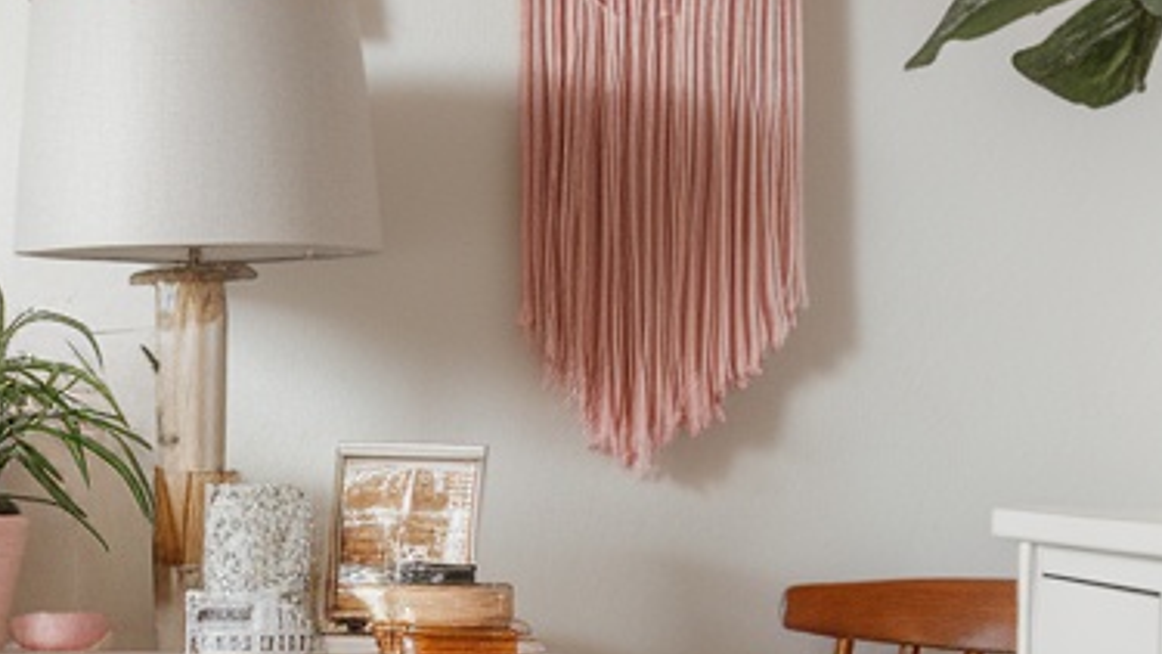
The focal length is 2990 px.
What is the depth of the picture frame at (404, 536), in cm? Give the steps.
Edges: (361, 449), (361, 627)
Physical size ≈ 15.9 cm
Apparent size = 627 - 449 = 178 px
Depth = focal length × physical size / apparent size = 2990 × 15.9 / 178 = 267.1 cm
